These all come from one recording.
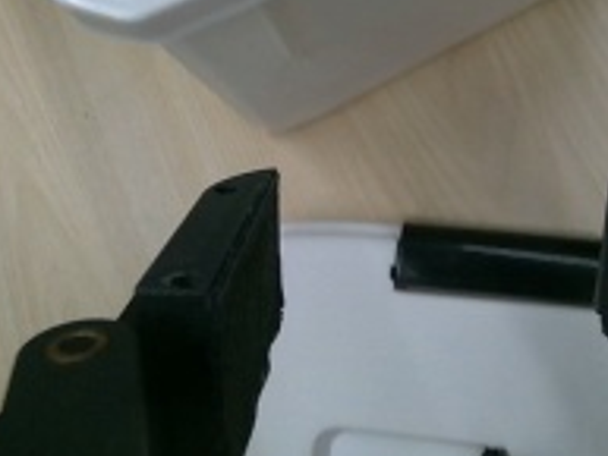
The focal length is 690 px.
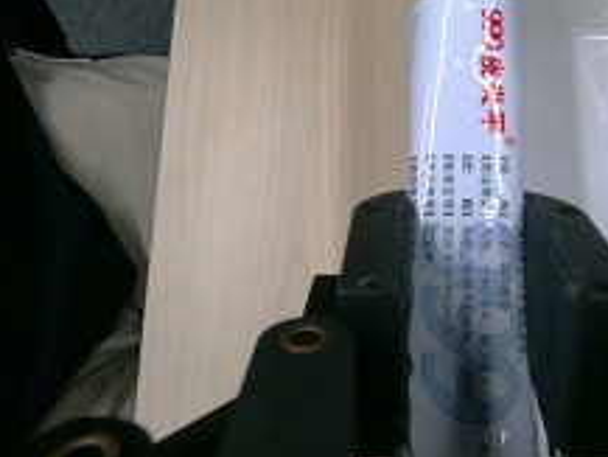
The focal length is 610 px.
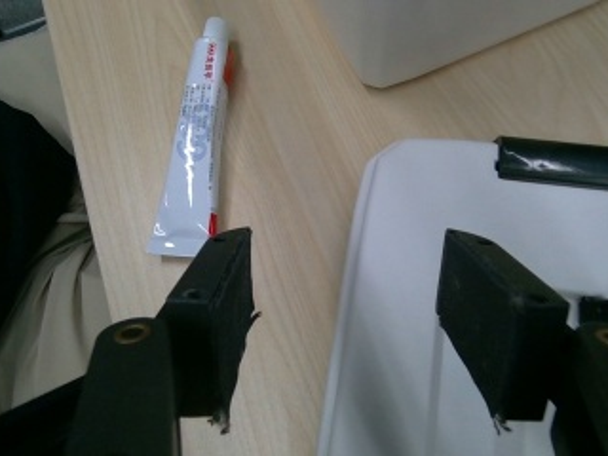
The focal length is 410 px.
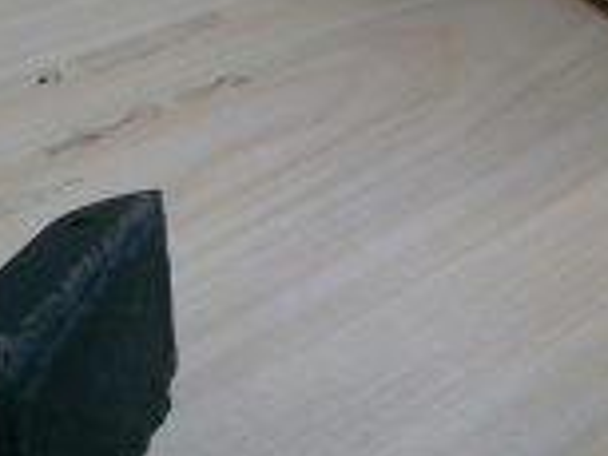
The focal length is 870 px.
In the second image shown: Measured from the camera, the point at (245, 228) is 0.295 meters away.
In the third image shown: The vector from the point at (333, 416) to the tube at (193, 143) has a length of 0.141 meters.
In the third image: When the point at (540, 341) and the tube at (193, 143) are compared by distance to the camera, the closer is the point at (540, 341).
